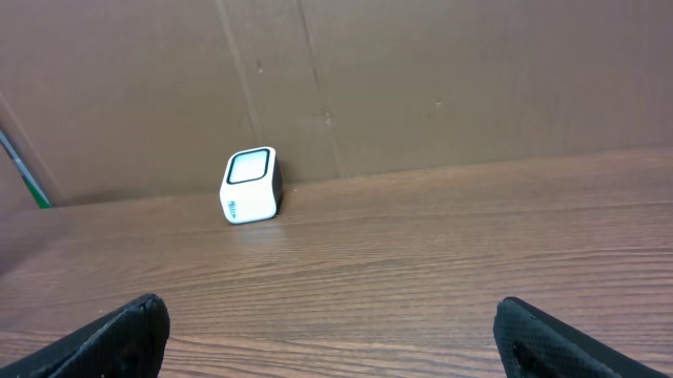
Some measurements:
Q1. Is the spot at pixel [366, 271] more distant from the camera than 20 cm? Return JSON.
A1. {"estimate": true}

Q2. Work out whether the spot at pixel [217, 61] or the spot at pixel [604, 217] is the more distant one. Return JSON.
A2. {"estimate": "spot at pixel [217, 61]"}

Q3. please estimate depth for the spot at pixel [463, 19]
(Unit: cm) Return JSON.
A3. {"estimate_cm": 50.0}

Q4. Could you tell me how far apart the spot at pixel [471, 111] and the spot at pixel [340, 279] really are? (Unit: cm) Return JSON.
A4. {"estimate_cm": 35.8}

